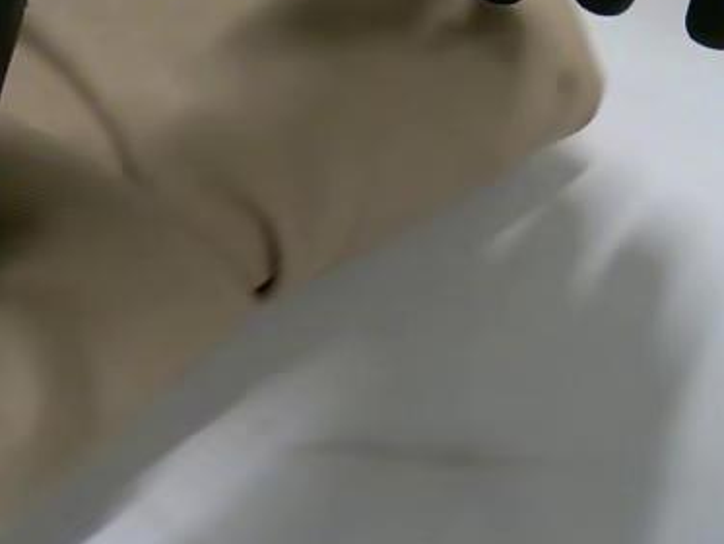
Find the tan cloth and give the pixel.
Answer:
(235, 123)

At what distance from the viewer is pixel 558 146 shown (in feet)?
1.175

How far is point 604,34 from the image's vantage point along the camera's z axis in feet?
1.426

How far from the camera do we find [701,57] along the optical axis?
0.431 meters

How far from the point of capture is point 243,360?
0.255m
